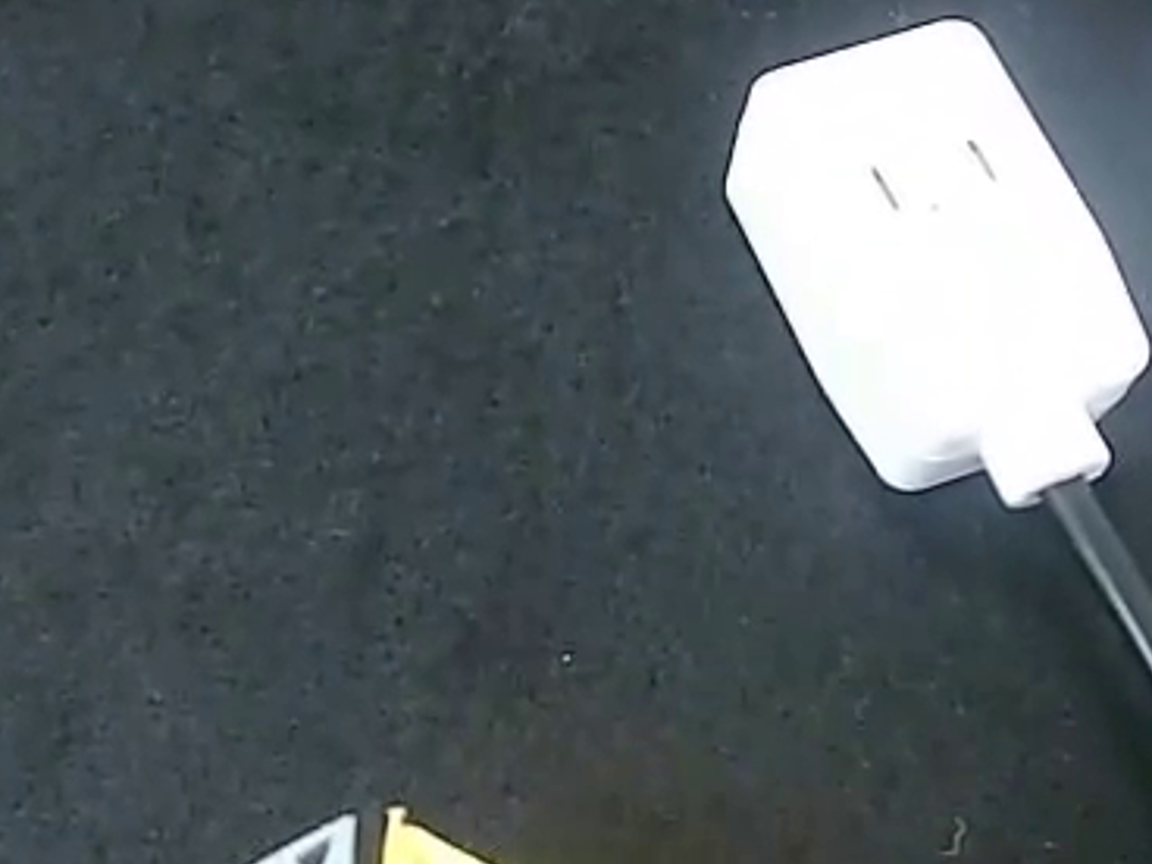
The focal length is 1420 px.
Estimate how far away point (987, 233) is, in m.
0.158
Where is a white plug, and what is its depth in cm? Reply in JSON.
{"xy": [937, 264], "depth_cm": 15.7}
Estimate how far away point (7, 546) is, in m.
0.169
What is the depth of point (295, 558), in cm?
16.8
